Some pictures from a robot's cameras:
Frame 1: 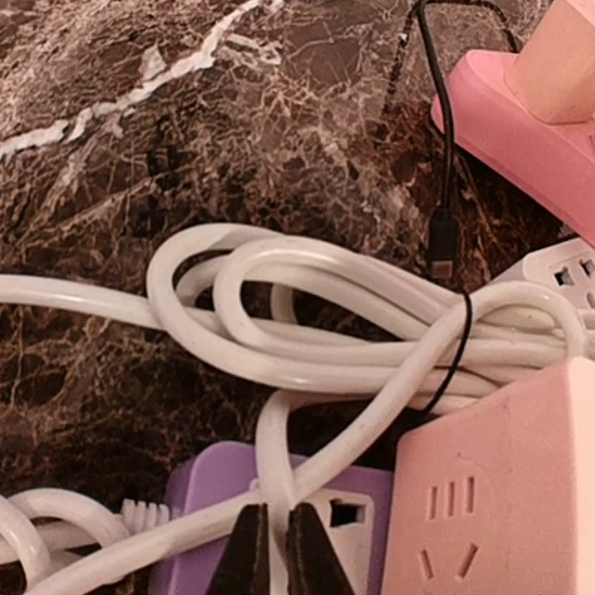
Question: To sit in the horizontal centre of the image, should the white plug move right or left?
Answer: Left.

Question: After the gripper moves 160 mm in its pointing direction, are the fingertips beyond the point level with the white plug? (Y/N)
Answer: Y.

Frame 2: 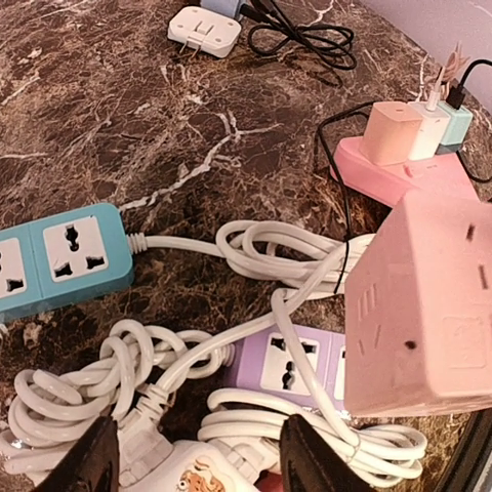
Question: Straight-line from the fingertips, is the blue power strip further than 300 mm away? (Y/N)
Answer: N.

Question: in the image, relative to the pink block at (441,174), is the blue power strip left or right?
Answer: Left.

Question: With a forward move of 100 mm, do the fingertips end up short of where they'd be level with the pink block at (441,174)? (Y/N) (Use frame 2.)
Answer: Y.

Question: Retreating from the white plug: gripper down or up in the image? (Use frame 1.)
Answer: Down.

